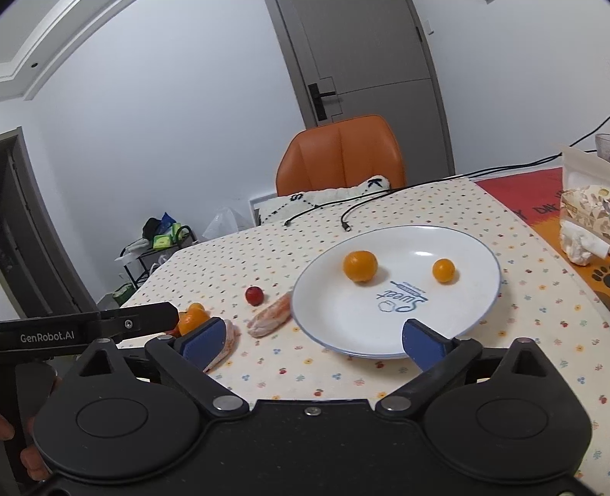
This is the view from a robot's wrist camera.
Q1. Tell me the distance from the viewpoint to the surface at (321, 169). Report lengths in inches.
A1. About 40 inches

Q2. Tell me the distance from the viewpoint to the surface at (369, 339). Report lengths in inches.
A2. About 10 inches

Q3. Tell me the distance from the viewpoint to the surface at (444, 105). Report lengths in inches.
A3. About 59 inches

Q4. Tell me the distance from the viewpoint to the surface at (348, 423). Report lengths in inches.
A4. About 2 inches

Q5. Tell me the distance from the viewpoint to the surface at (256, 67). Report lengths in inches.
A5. About 60 inches

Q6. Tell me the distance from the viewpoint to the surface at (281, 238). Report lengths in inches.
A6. About 22 inches

